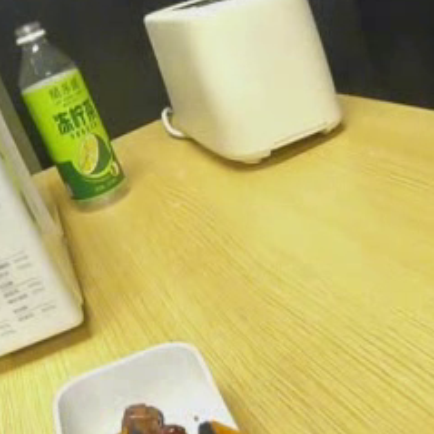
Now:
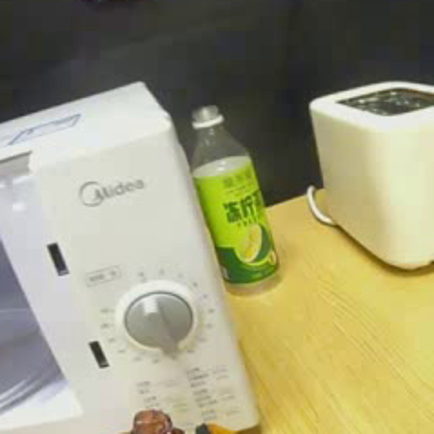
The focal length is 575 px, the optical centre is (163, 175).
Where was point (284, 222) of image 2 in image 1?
[138, 143]
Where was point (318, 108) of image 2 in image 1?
[152, 18]
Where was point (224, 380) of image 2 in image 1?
[28, 270]
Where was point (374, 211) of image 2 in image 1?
[208, 107]
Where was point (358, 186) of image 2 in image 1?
[191, 85]
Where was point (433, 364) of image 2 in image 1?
[271, 247]
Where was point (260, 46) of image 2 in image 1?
out of view
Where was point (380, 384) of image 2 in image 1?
[215, 273]
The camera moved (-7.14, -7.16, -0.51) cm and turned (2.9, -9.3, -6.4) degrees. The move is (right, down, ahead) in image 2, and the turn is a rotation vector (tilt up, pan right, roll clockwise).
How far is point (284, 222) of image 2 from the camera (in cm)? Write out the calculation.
Match in image 1: (138, 143)
Lens distortion: too large to triangulate
Depth by eye: about 73.2 cm
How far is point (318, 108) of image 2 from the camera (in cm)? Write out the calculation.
Match in image 1: (152, 18)
Lens distortion: too large to triangulate
Depth by eye: about 62.6 cm
